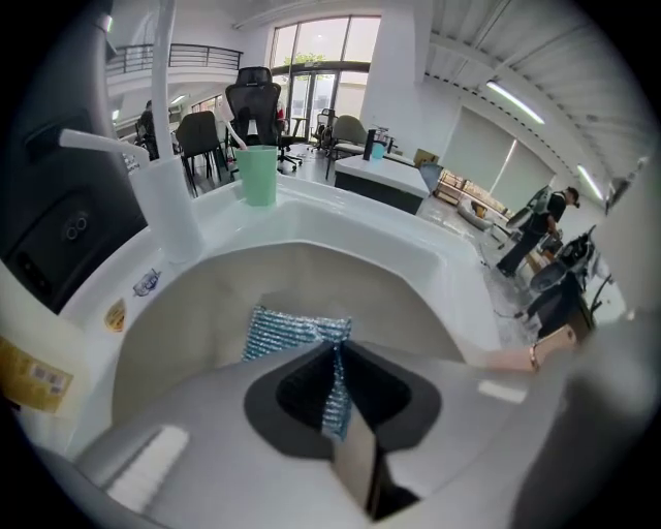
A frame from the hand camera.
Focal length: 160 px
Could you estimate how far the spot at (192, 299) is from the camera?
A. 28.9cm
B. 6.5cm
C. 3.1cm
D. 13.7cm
D. 13.7cm
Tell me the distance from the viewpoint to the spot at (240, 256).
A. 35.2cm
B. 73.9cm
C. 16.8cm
C. 16.8cm
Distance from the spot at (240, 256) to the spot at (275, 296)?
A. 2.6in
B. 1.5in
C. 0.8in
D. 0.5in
A. 2.6in
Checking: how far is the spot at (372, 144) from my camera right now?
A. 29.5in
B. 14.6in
A. 29.5in
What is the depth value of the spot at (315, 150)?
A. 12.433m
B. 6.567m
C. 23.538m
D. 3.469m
D. 3.469m
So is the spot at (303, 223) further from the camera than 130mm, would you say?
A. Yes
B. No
A. Yes
